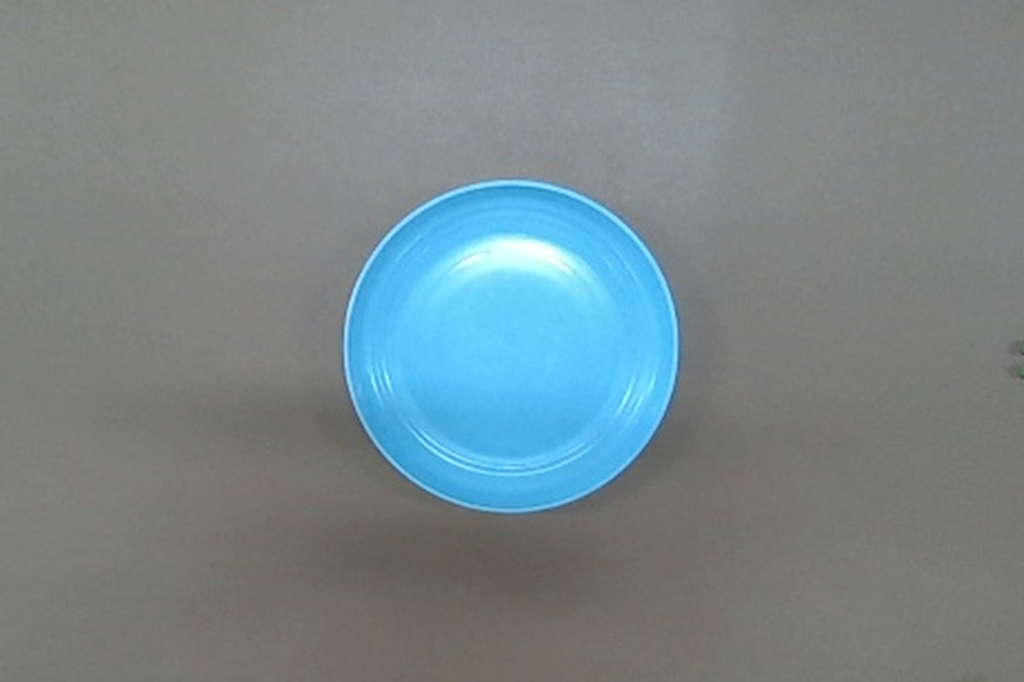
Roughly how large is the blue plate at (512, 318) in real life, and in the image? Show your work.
Physical size: about 19.6 cm
Opposite edges: (345, 346), (678, 346)
Size in the image = 678 - 345 = 333 px
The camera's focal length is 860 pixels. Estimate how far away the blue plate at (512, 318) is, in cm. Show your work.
Distance = focal length * physical size / size in the image = 860 * 19.6 / 333 = 50.6 cm
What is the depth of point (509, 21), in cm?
49.3
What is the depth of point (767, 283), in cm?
51.7
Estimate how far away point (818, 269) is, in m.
0.513
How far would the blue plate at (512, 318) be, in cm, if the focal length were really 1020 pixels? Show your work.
Distance = focal length * physical size / size in the image = 1020 * 19.6 / 333 = 60.0 cm
